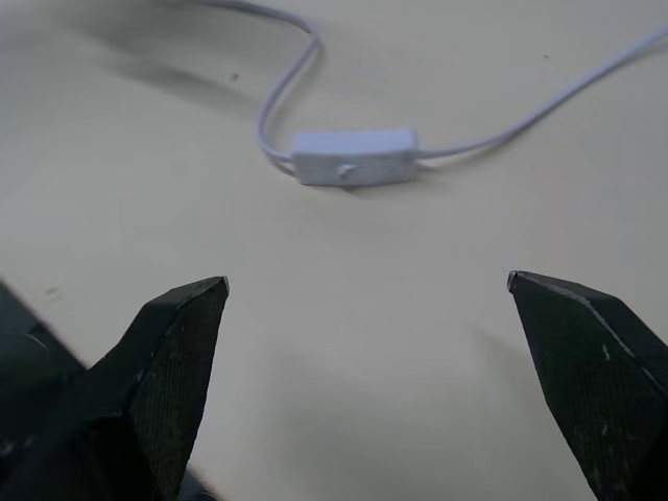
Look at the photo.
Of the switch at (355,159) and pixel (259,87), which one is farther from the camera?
pixel (259,87)

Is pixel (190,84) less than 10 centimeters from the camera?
no

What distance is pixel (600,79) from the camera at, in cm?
roughly 21.4 centimeters

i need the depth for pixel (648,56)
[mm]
roughly 220 millimeters

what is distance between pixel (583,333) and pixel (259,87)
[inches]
roughly 8.3 inches

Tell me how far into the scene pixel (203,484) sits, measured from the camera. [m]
roughly 0.091 meters

